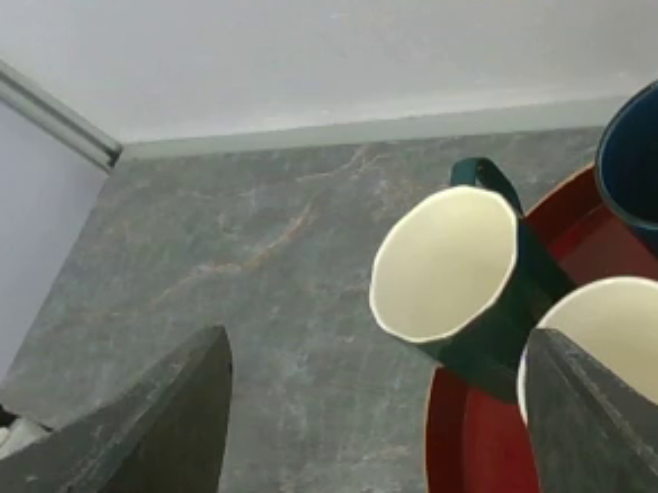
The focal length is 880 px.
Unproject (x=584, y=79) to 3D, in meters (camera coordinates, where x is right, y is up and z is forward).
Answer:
(0.167, 0.109, 0.565)

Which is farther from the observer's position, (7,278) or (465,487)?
(7,278)

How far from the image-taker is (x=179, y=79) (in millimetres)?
801

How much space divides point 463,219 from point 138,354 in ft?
1.366

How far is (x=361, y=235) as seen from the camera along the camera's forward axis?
64.2cm

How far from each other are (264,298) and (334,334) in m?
0.089

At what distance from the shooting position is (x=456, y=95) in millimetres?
641

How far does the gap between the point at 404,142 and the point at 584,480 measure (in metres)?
0.570

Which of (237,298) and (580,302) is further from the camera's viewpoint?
(237,298)

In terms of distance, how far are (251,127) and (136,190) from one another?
154mm

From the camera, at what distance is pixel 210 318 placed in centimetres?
71.1

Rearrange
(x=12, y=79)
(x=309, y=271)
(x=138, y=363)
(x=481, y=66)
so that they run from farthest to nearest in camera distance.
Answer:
(x=12, y=79) → (x=138, y=363) → (x=309, y=271) → (x=481, y=66)

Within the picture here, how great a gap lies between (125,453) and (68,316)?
803 millimetres

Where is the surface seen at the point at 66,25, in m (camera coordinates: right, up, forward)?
(-0.232, 0.196, 0.794)

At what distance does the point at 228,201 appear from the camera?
78.0 cm

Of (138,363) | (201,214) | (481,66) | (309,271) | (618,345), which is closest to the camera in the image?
(618,345)

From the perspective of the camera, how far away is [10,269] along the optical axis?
0.966 meters

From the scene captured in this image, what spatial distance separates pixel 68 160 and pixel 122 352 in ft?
1.045

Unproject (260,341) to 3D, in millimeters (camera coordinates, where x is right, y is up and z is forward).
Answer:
(-50, -69, 659)

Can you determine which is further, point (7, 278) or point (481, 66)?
point (7, 278)

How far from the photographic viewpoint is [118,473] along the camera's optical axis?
0.090 metres

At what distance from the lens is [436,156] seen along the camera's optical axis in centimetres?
63.2

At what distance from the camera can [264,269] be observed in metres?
0.697
